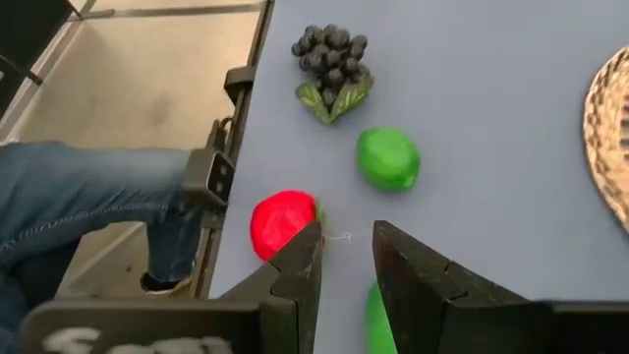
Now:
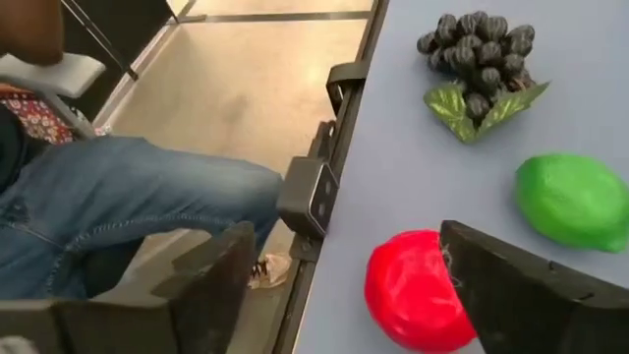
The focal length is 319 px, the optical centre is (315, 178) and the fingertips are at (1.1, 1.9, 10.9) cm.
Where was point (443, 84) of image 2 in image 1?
[308, 81]
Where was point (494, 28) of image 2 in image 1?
[336, 39]
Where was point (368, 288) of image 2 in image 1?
[251, 234]
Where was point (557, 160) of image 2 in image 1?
[375, 133]
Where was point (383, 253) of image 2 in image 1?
[260, 208]
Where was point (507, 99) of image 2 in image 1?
[347, 91]
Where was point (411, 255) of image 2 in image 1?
[275, 206]
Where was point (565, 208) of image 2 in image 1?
[378, 164]
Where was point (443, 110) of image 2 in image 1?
[309, 102]
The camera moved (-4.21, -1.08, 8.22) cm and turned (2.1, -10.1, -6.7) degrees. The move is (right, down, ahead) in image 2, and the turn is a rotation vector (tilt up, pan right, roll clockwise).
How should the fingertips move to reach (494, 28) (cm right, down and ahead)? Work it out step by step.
In image 1: (336, 39)
Lens distortion: small
Without the rotation = (336, 39) rotated by (-2.1, 10.1, 6.7) degrees = (409, 55)
Parallax in x = 409 − 494 = -85 px
Pixels from centre = 409 − 315 = 94 px
Depth = (focal length × move right − pixels from centre × move ahead) / parallax = (319 × (-4.21) − 94 × 8.22) / (-85) = (-1342.99 − 772.68) / (-85) = -2115.67 / (-85) = 24.9 cm
Right of the camera ≈ 14.3 cm
Down from the camera ≈ -11.9 cm
From the fingertips = (right, down, depth) − fingertips = (14.3, -11.9, 24.9) − (1.1, 1.9, 10.9) = (13.2, -13.8, 14.0) cm
Would the fingertips close on that exact spot? no
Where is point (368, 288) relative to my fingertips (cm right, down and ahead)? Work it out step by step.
In image 1: (251, 234)
Lens distortion: small
Without the rotation = (251, 234) rotated by (-2.1, 10.1, 6.7) degrees = (301, 240)
Parallax in x = 301 − 368 = -67 px
Pixels from centre = 301 − 315 = -14 px
Depth = (focal length × move right − pixels from centre × move ahead) / parallax = (319 × (-4.21) − (-14) × 8.22) / (-67) = (-1342.99 − (-115.08)) / (-67) = -1227.91 / (-67) = 18.3 cm
Right of the camera = (x − centre x) × depth / focal length = (368 − 315) × 18.3 / 319 = 3.0 cm
Down from the camera = (y − centre y) × depth / focal length = (288 − 178) × 18.3 / 319 = 6.3 cm
From the fingertips = (right, down, depth) − fingertips = (3.0, 6.3, 18.3) − (1.1, 1.9, 10.9) = (1.9, 4.4, 7.4) cm
Would the fingertips close on that exact spot? no
